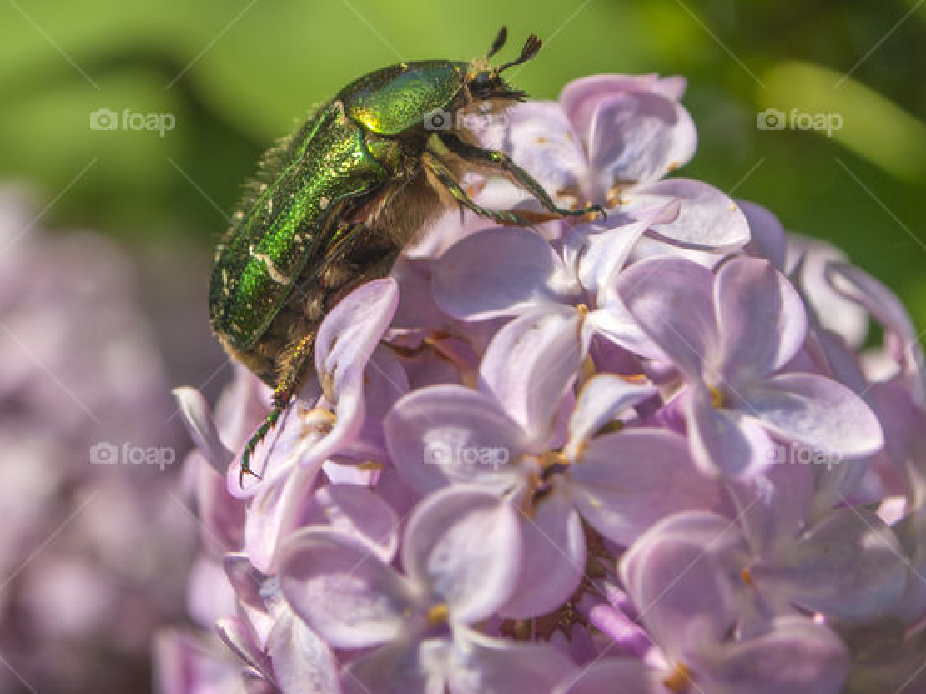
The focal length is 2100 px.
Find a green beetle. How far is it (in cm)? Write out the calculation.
Pixel: (352, 206)
Edge pixels: (222, 342), (533, 35)
Size in the image = sqrt((533 - 222)**2 + (342 - 35)**2) = 437 px
Physical size ~ 1.9 cm
Depth = focal length * physical size / size in the image = 2100 * 1.9 / 437 = 9.1 cm
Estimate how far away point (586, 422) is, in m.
0.081
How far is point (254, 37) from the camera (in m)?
0.130
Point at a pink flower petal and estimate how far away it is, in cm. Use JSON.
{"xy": [464, 551], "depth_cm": 8.0}
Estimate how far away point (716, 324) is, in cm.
8.4
